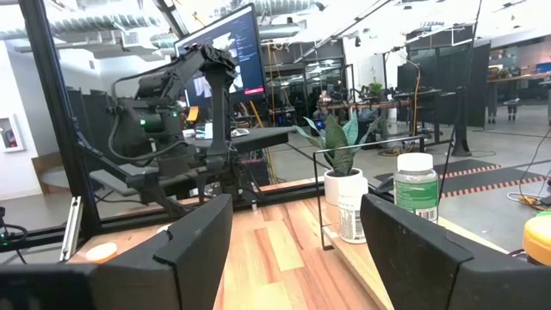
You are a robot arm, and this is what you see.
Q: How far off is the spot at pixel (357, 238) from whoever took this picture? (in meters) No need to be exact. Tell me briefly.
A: Roughly 0.4 m.
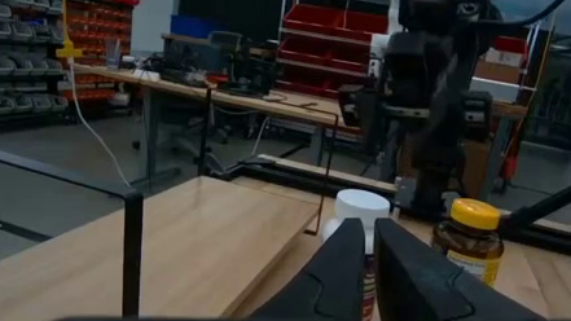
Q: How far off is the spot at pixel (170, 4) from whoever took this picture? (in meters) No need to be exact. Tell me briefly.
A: Roughly 4.9 m.
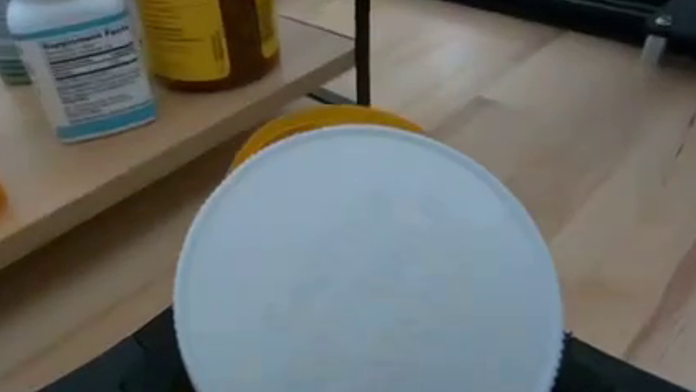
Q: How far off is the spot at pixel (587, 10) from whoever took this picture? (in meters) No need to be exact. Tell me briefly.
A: Roughly 0.4 m.
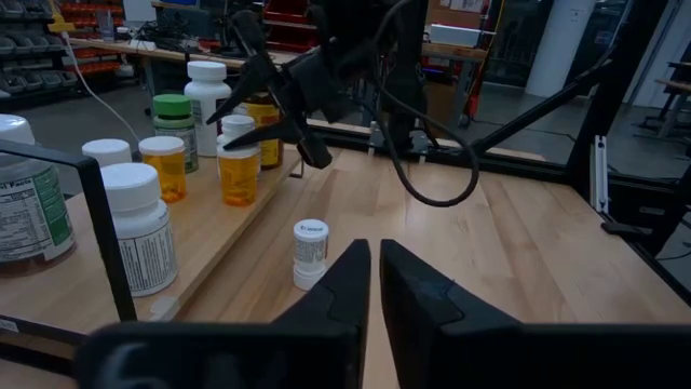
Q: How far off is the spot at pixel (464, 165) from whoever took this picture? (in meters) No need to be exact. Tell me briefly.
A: Roughly 0.7 m.
